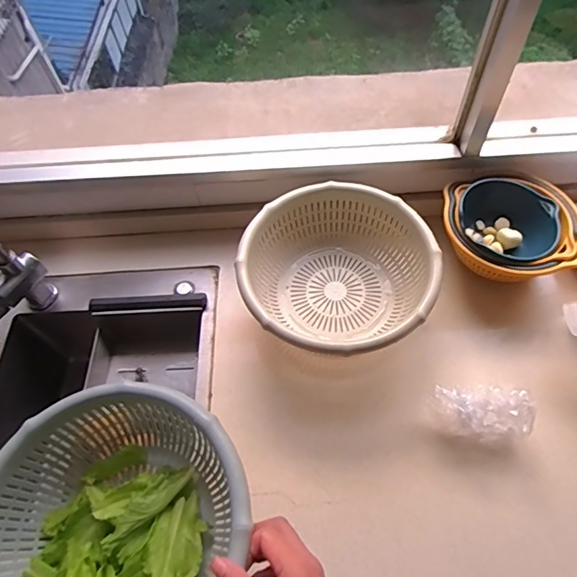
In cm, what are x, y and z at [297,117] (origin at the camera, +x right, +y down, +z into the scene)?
(1.6, -30.9, 82.3)

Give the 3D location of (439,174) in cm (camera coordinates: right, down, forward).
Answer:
(24.4, -18.4, 73.7)

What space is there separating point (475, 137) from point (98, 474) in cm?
69.2

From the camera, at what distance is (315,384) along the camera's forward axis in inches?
25.98

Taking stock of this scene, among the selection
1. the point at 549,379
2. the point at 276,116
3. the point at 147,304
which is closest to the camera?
the point at 549,379

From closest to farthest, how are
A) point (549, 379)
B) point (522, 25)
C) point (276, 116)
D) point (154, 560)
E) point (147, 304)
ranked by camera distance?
point (154, 560), point (522, 25), point (549, 379), point (147, 304), point (276, 116)

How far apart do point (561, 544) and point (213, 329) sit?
1.761 feet

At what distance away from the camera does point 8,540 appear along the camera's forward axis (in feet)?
1.60

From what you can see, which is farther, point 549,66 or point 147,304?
point 549,66

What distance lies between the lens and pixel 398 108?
81.7cm

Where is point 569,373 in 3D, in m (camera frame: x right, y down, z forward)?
(0.403, 0.121, 0.652)

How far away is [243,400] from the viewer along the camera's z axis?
25.83 inches

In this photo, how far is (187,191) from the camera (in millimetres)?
769

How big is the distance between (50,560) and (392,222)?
24.89 inches

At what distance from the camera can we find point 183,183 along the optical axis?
75.4 cm

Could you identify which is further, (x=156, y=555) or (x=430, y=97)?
(x=430, y=97)

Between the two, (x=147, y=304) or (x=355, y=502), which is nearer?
(x=355, y=502)

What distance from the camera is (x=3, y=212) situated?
80.9 cm

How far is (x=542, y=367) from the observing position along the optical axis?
0.66 m

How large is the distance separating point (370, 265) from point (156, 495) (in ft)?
1.51

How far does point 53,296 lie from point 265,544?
0.57 m

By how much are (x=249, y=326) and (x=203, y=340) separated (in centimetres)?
7.5

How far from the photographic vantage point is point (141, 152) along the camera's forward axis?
30.08 inches
